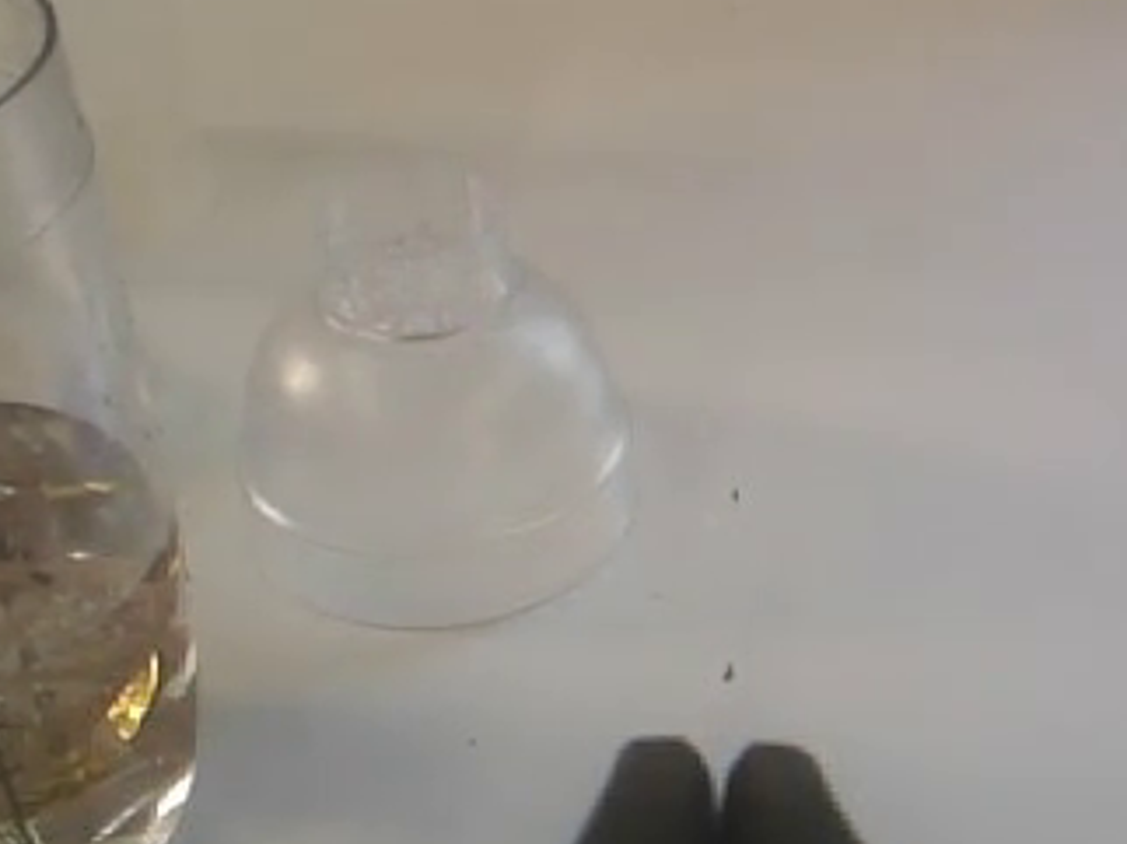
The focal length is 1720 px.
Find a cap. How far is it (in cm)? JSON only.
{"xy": [439, 407], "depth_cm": 34.7}
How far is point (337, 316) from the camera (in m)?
0.35
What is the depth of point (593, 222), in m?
0.51
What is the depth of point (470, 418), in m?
0.35
